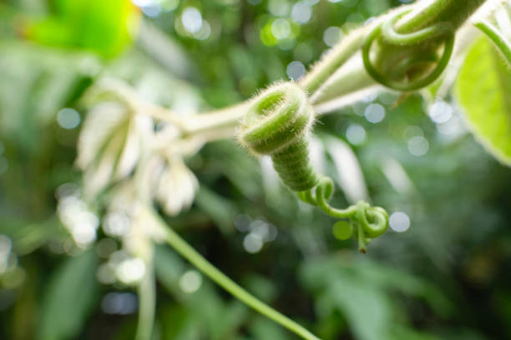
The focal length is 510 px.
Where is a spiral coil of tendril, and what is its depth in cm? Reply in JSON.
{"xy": [291, 156], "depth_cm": 12.5}
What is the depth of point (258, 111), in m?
0.13
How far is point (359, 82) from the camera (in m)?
0.15
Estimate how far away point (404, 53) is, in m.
0.13
